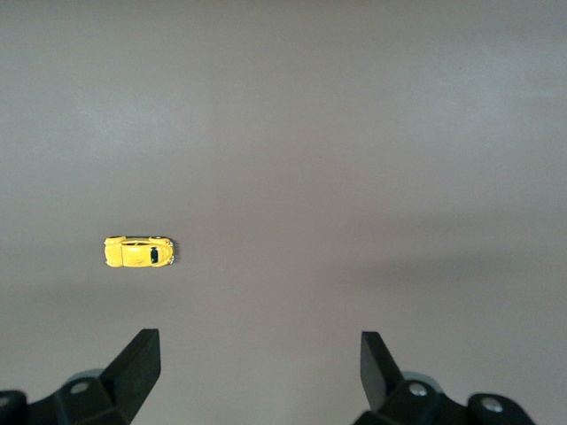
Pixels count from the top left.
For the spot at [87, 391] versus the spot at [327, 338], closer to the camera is the spot at [87, 391].
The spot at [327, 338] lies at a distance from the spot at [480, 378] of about 273 millimeters.
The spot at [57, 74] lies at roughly 507 millimeters from the camera.
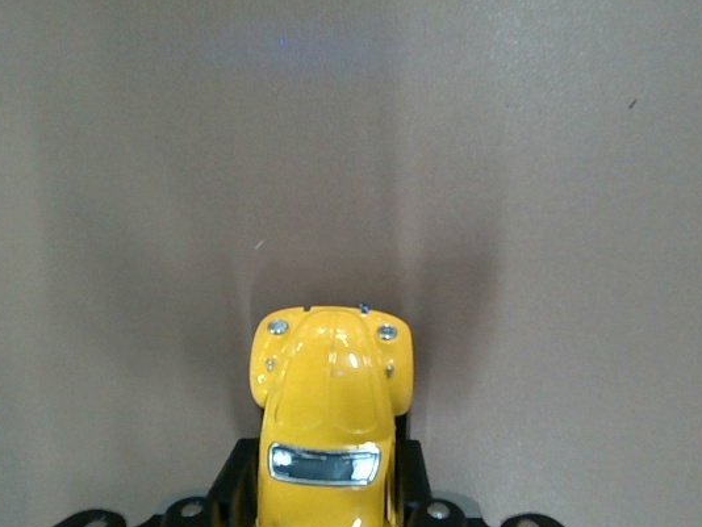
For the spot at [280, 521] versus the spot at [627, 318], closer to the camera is the spot at [280, 521].
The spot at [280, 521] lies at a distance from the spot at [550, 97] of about 131 millimeters.
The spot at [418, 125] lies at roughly 142 millimeters from the camera.
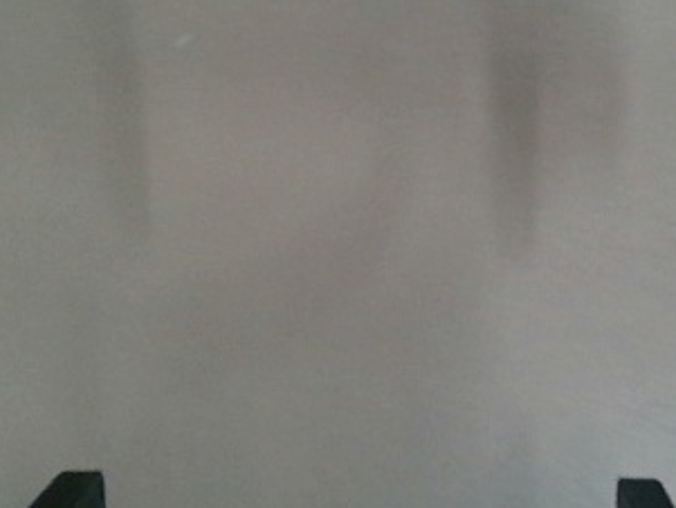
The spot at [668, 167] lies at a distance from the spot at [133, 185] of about 125 millimeters.
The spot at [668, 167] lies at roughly 191 millimeters from the camera.
